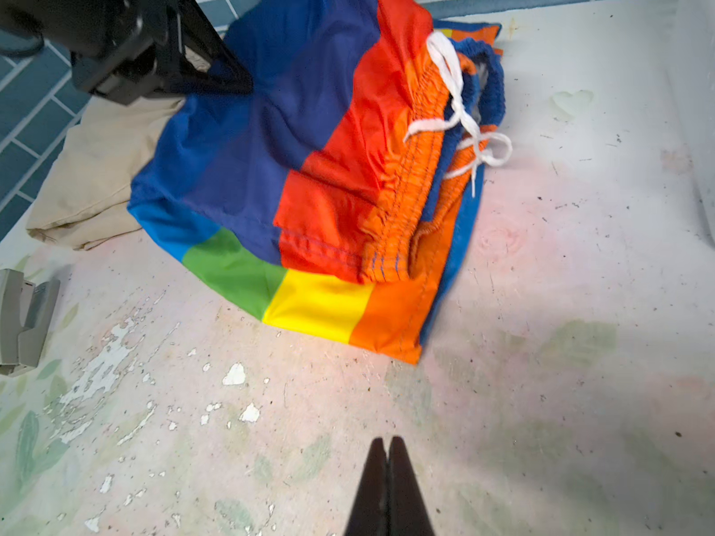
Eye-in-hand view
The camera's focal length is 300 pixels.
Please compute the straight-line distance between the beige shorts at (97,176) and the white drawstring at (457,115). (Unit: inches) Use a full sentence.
The direct distance between the beige shorts at (97,176) and the white drawstring at (457,115) works out to 16.5 in.

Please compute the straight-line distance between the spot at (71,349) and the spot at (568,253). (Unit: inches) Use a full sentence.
The direct distance between the spot at (71,349) and the spot at (568,253) works out to 18.9 in.

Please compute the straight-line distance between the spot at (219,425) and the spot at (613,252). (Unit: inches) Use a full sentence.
The direct distance between the spot at (219,425) and the spot at (613,252) works out to 12.7 in.

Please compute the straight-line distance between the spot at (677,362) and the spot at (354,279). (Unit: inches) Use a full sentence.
The direct distance between the spot at (677,362) and the spot at (354,279) works out to 8.3 in.

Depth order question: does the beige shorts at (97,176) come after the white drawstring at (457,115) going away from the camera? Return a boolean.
True

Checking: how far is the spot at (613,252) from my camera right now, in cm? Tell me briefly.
The depth of the spot at (613,252) is 20.4 cm.

